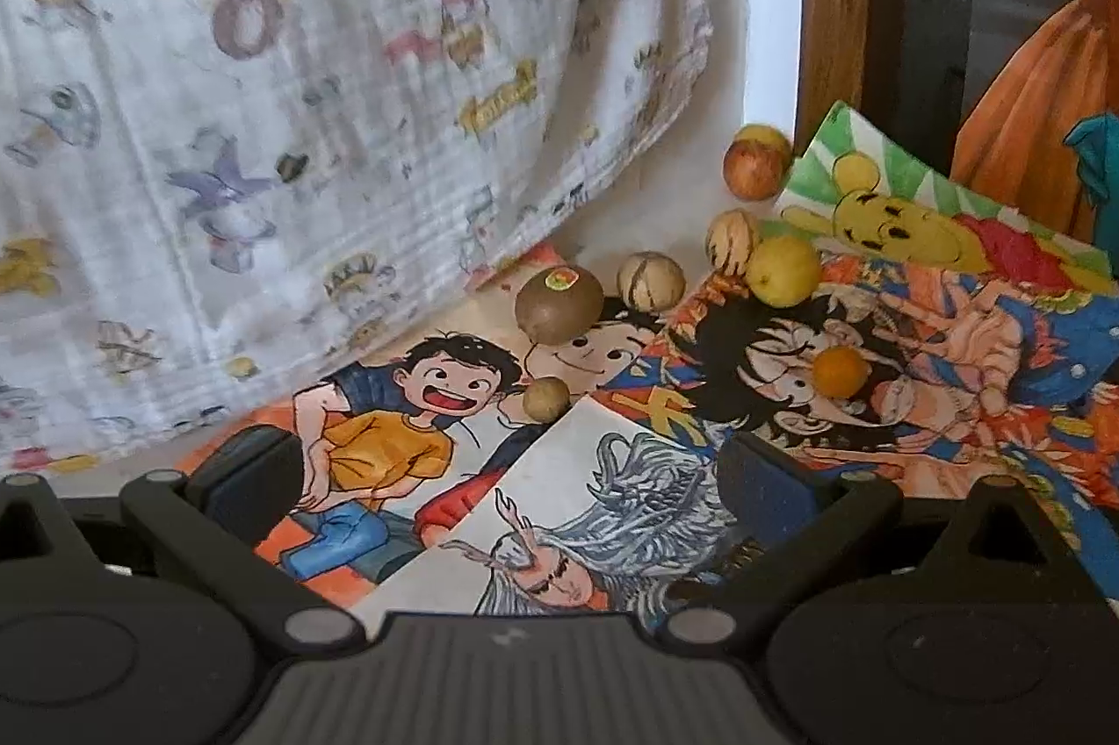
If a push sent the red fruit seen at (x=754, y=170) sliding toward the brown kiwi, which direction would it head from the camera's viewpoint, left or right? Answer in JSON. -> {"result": "left"}
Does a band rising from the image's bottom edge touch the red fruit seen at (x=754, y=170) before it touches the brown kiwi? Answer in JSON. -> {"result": "no"}
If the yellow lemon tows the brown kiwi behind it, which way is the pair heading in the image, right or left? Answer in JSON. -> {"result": "right"}
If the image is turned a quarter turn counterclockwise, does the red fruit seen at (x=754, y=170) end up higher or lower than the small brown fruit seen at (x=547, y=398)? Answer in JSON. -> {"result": "higher"}
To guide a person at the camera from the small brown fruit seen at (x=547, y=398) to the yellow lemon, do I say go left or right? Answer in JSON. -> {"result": "right"}
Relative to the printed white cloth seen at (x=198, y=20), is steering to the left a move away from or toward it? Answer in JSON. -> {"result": "toward"}
